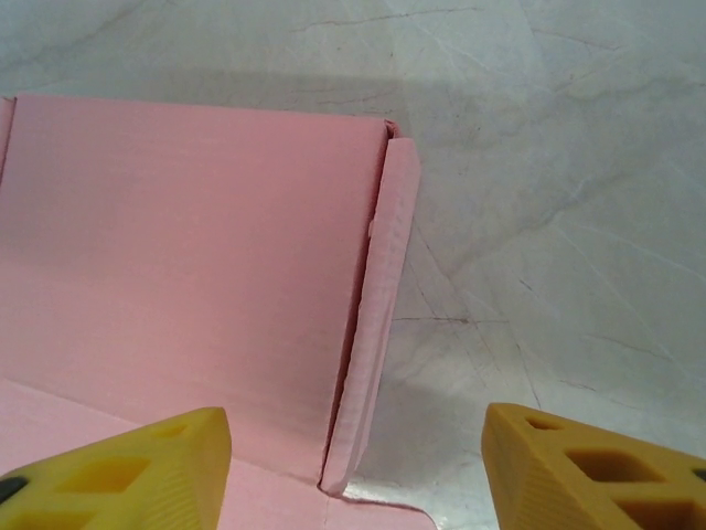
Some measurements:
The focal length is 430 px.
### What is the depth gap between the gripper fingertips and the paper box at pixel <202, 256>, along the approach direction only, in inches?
2.0 in

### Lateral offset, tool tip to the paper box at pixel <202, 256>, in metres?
0.046 m left

